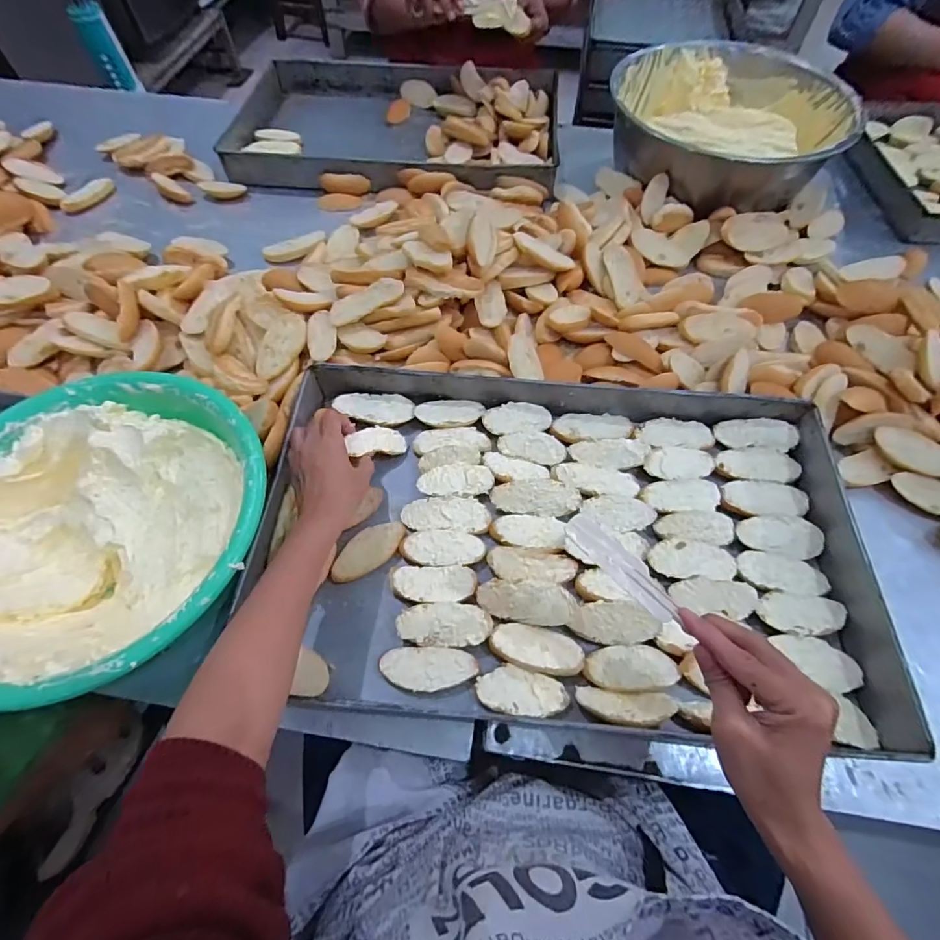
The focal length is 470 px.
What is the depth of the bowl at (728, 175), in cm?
80.5
